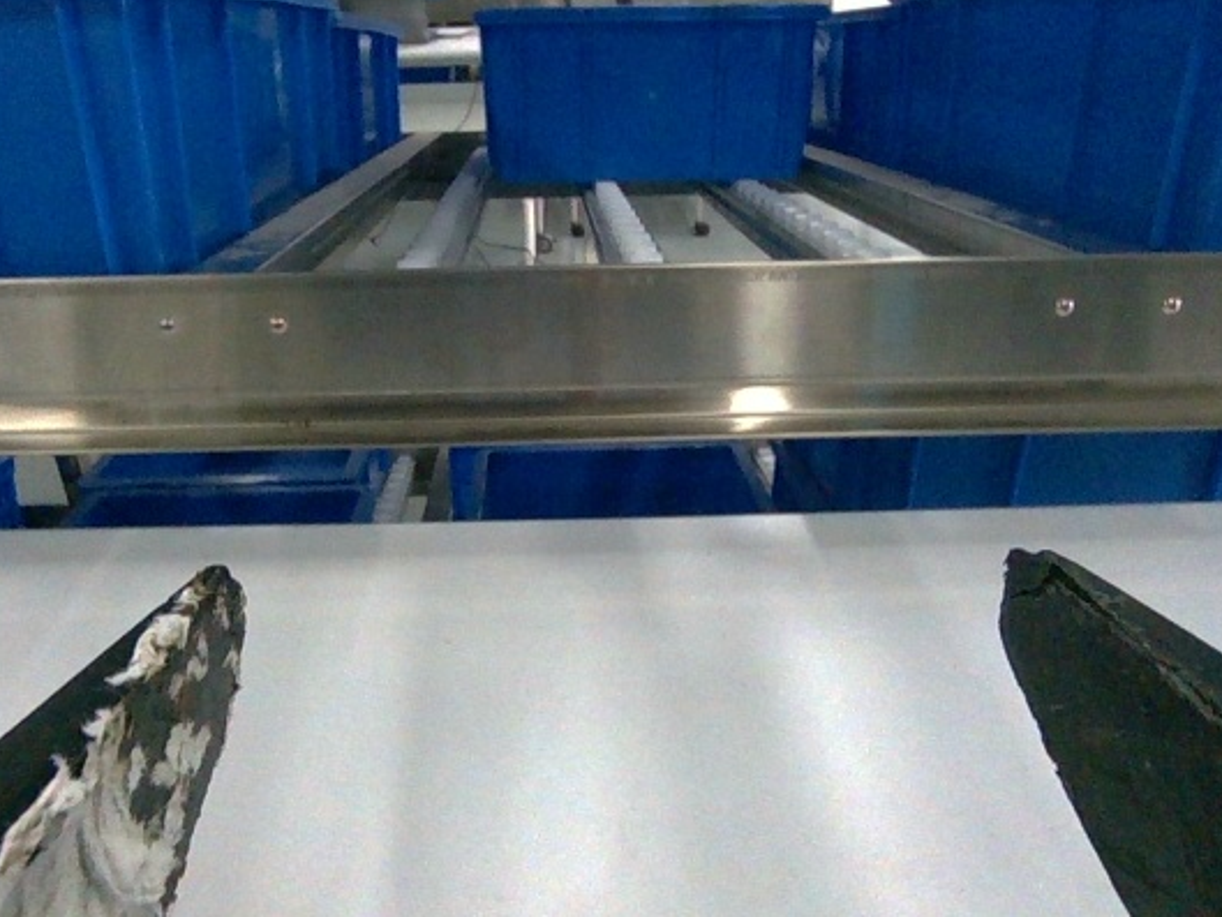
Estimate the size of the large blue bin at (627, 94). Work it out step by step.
Actual size ≈ 32.0 cm
Edge pixels: (485, 97), (808, 92)
Size in the image = √((808 − 485)² + (97 − 92)²) = 323 px
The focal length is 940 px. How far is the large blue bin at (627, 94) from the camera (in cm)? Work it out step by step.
Distance from the camera = focal length × actual size / size in the image = 940 × 32.0 / 323 = 93.1 cm
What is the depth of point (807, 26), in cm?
89.8
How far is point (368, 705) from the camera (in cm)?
44.8
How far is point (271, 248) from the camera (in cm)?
54.5
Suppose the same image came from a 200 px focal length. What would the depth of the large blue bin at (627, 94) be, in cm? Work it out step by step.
Distance from the camera = focal length × actual size / size in the image = 200 × 32.0 / 323 = 19.8 cm
